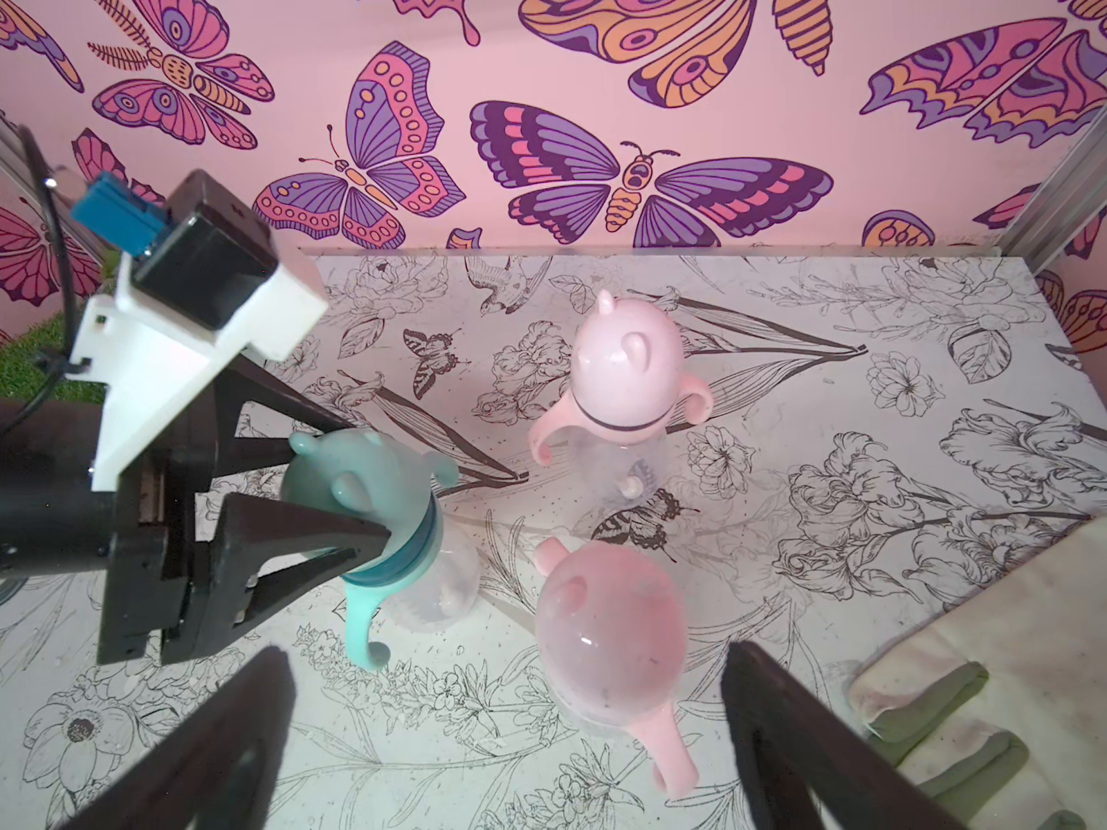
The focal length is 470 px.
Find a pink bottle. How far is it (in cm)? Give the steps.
Location: (611, 632)
Endpoints: (546, 674), (684, 662)
Span in pixels = sqrt((684 - 546)^2 + (674 - 662)^2) = 139 px
True span: about 5.5 cm
Distance = focal length * true span / span in pixels = 470 * 5.5 / 139 = 18.6 cm
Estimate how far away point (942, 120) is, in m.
0.428
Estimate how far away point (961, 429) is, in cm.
38.7
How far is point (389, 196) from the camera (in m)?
0.590
